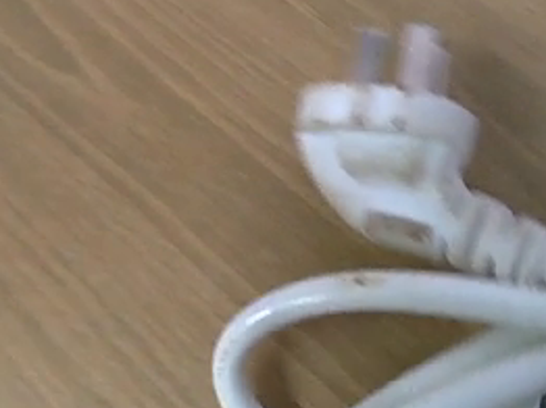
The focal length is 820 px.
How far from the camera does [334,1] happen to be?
20.1 centimetres

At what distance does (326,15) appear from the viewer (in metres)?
0.200

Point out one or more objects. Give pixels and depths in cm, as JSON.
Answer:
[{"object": "white plug", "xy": [386, 155], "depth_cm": 16.1}]

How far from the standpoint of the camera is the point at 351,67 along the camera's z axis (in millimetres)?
195

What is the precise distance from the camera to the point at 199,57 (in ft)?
0.666

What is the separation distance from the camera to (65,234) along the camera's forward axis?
195mm

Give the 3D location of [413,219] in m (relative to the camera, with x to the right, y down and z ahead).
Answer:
(0.026, 0.003, 0.157)

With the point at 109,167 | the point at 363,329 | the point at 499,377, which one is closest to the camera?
the point at 499,377

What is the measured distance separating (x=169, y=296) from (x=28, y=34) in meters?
0.085

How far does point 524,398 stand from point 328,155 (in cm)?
5.7

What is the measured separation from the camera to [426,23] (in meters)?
0.195

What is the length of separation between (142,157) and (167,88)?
0.019 m

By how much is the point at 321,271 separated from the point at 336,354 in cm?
1.8

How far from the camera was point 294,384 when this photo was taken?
17.7 cm

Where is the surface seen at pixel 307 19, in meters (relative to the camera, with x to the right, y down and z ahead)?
(0.008, -0.045, 0.201)

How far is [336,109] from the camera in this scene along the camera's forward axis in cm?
16.3

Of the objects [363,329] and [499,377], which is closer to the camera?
[499,377]
